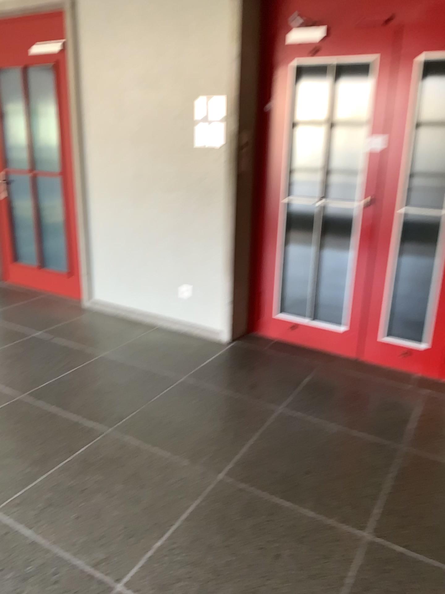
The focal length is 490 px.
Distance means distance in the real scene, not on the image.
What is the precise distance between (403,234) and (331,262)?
20.2 inches

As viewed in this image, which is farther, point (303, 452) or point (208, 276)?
point (208, 276)

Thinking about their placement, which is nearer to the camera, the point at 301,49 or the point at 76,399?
the point at 76,399

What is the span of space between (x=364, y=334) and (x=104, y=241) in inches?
87.8

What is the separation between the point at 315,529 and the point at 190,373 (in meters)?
1.42

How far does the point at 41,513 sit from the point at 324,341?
2239mm

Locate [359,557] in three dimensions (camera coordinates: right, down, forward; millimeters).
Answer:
(502, 966, 1829)

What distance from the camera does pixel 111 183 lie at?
13.0 ft

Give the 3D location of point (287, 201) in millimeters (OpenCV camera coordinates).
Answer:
(452, -659, 3496)

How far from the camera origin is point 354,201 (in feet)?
10.6

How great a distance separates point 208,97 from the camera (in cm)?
332

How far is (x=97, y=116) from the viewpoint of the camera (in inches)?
152

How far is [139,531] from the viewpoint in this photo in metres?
1.92

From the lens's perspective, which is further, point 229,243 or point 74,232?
point 74,232

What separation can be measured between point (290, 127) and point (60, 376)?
7.24ft

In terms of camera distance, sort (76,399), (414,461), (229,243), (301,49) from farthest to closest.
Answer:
(229,243) → (301,49) → (76,399) → (414,461)

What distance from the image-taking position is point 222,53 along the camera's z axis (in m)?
3.21

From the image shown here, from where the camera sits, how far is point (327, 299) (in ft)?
11.6

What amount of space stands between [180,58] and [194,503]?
281 cm

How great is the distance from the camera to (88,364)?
3268mm

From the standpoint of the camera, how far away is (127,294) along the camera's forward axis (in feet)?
13.7

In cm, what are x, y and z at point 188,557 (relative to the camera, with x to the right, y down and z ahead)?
(-13, 96, 181)

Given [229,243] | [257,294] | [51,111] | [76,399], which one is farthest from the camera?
[51,111]
